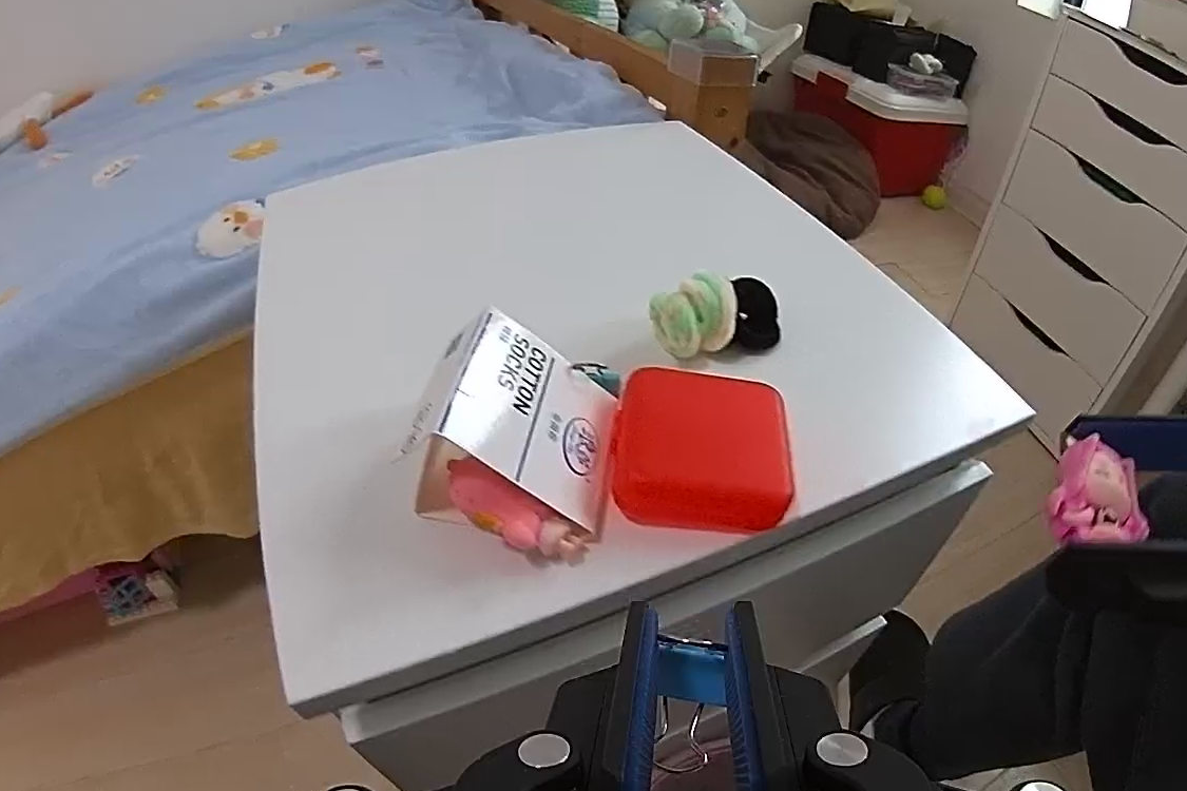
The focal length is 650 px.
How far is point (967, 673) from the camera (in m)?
0.46
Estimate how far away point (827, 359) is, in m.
0.30
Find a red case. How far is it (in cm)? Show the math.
Pixel: (696, 440)
Edges: (612, 442), (791, 458)
Size in the image = √((791 - 612)² + (458 - 442)²) = 180 px
Real size ≈ 6.3 cm
Depth = focal length × real size / size in the image = 650 × 6.3 / 180 = 22.8 cm
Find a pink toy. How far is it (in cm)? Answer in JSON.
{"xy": [1095, 501], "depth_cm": 14.8}
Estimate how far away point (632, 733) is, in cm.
8.5
